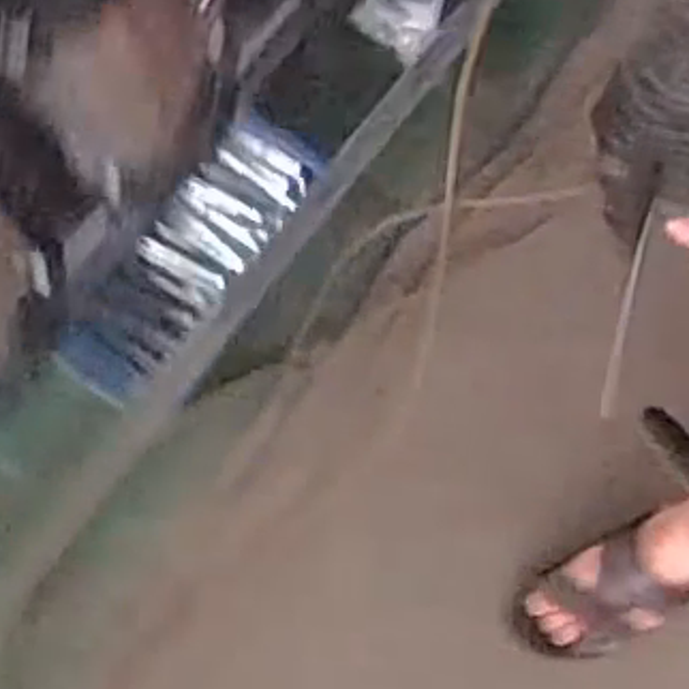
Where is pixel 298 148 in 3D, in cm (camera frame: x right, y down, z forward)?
(-5.4, -23.1, 139.4)

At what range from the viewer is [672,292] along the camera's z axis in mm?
1382

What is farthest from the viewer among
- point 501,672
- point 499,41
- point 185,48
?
point 499,41

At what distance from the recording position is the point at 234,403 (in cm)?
134.6

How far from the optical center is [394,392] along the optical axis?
138.5 cm

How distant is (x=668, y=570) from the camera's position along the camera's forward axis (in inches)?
50.25

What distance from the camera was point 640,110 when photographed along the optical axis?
0.630 meters

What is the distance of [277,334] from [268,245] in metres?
0.106

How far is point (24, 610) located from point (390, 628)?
1.323 feet

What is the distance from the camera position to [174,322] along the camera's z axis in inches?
52.69

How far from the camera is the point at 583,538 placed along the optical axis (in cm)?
133.4

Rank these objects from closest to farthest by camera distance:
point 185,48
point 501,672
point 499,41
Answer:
point 185,48 < point 501,672 < point 499,41

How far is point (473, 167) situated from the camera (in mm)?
1425

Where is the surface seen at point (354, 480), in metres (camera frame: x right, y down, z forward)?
(0.011, 0.150, 1.339)

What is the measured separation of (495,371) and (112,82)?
2.917ft

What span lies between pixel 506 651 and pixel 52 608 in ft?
1.625

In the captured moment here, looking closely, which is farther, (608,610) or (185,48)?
(608,610)

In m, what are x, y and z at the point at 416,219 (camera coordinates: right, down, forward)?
(0.086, -0.150, 1.417)

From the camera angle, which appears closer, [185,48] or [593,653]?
[185,48]

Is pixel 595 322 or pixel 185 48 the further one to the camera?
pixel 595 322

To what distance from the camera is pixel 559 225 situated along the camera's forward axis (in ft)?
4.674

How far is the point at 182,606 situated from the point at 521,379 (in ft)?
1.533

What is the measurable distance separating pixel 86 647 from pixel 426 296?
554 millimetres
